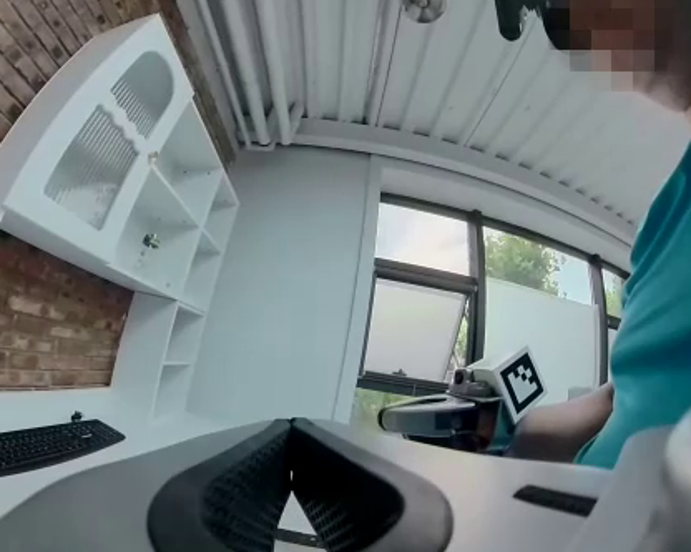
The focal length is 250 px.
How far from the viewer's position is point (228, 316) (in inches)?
54.90

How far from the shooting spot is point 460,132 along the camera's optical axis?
1895 millimetres

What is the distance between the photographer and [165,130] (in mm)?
580

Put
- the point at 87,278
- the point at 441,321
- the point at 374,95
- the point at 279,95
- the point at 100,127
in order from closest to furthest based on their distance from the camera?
the point at 100,127 < the point at 87,278 < the point at 279,95 < the point at 374,95 < the point at 441,321

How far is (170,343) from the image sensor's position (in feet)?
3.30

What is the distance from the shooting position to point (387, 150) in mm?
1913

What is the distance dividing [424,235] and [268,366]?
167.7 centimetres

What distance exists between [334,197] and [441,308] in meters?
1.22

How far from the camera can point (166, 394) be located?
92.4cm

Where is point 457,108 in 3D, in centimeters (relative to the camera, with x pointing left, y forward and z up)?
(-86.8, 169.7, 123.5)

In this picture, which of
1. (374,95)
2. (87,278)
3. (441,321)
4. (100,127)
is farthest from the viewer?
(441,321)

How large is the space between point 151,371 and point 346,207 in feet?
5.07

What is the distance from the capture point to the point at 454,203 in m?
2.26

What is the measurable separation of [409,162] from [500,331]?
1.58m

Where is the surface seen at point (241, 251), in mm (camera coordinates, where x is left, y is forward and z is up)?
(673, 1548, 170)

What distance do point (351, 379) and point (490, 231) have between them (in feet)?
6.32

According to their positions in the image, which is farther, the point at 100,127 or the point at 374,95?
the point at 374,95

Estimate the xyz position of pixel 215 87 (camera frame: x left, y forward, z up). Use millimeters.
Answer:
(757, 1269, 1235)

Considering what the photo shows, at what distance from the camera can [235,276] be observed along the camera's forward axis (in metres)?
1.48

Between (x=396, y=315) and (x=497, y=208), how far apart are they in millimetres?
1377

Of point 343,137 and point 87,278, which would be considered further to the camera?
point 343,137

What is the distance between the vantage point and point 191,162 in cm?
96.7
